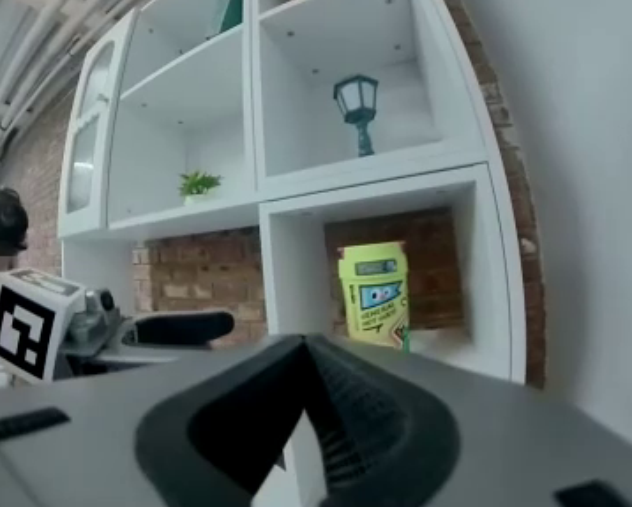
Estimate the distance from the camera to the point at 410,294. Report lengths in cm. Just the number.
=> 60
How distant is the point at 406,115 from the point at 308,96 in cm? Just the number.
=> 22
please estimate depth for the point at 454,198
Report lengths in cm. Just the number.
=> 38
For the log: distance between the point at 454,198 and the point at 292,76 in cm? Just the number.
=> 37
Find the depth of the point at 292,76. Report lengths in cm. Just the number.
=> 44
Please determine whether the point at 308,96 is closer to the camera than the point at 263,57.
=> no
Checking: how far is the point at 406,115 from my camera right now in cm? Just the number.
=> 50
